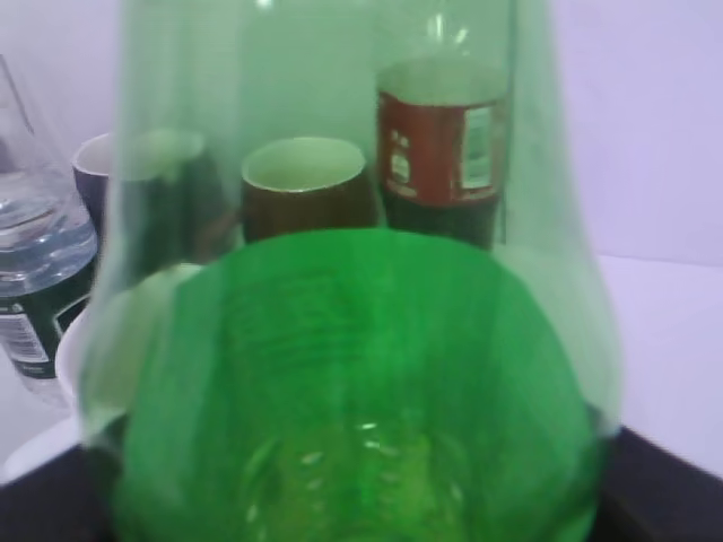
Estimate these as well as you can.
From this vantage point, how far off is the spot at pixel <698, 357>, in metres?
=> 0.314
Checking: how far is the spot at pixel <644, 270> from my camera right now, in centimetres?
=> 37.8
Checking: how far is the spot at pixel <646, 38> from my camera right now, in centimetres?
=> 30.5
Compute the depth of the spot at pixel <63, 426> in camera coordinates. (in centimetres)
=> 20.1
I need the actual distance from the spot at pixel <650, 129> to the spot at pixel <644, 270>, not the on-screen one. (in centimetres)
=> 9.9
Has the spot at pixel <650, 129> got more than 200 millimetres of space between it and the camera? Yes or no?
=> Yes.
